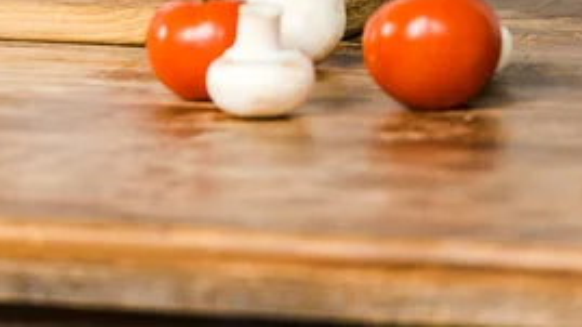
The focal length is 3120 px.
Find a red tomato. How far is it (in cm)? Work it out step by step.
Location: (433, 48)
Endpoints: (364, 57), (500, 42)
Apparent span = sqrt((500 - 364)^2 + (57 - 42)^2) = 137 px
True span ≈ 6.2 cm
Distance = focal length * true span / apparent span = 3120 * 6.2 / 137 = 141.2 cm
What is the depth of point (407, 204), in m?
1.283
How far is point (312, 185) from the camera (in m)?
1.313
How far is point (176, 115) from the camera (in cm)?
143.0
